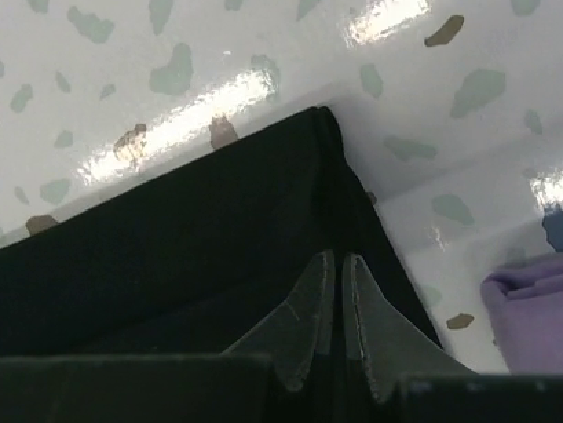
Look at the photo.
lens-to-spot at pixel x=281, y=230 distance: 209 mm
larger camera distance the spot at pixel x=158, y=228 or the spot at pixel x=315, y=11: the spot at pixel x=158, y=228
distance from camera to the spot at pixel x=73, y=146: 228 mm
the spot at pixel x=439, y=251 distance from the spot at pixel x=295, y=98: 75 mm
